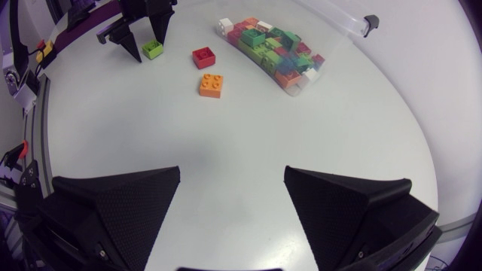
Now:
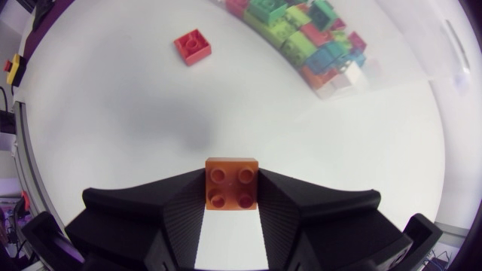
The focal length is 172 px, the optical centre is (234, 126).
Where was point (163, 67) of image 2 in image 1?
[182, 68]
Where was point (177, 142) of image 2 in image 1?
[184, 110]
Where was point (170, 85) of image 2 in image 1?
[185, 78]
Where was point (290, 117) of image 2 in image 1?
[266, 104]
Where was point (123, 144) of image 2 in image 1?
[142, 109]
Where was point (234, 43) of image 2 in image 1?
[231, 60]
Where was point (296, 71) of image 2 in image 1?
[271, 78]
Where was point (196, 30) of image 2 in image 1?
[207, 47]
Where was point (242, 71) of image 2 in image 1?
[235, 75]
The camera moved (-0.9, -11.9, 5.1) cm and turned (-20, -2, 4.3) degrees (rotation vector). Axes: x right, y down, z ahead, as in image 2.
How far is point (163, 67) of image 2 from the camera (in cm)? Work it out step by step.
In image 1: (182, 68)
Lens distortion: too large to triangulate
Depth by eye ≈ 18.6 cm
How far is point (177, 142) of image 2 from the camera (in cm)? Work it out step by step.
In image 1: (184, 110)
Lens distortion: small
Without the rotation = (184, 110) rotated by (20, 2, -4.3) degrees = (182, 49)
Shift in y = 49 - 142 = -93 px
Pixels from centre = 49 - 126 = -77 px
Depth = (focal length * move down - pixels from centre * move ahead) / shift = (172 * (-11.9) - (-77) * 5.1) / (-93) = (-2046.8 - (-392.7)) / (-93) = -1654.1 / (-93) = 17.8 cm
